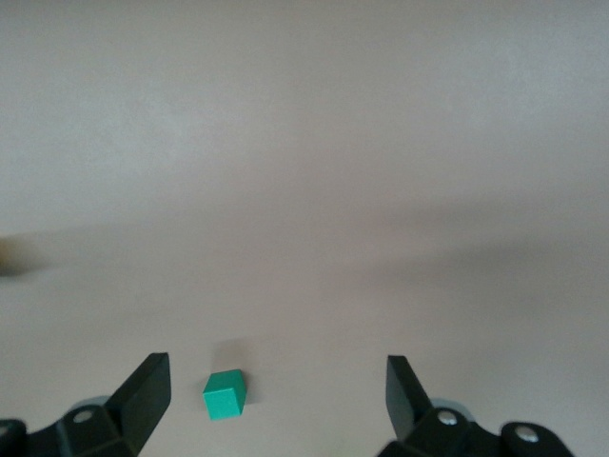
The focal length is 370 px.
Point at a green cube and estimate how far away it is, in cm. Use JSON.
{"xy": [225, 390], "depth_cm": 54.6}
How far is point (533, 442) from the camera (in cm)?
9.2
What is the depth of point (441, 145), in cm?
52.3
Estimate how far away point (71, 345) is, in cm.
58.3
